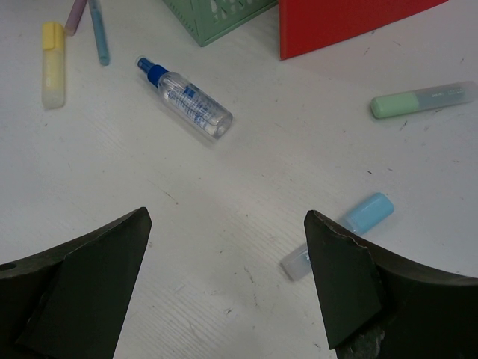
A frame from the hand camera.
What distance along the pointing axis separates the jaws from the light blue marker at column 95, row 10?
about 32.7 centimeters

What side-to-side motion aligns the claw with the light blue marker at column 95, row 10?
left by 18.2 centimeters

Check: the bottle at column 180, row 95 lies to the left of the end effector?
yep

How much more forward travel do the fingers need to be level with the bottle at column 180, row 95?
about 18.9 centimeters

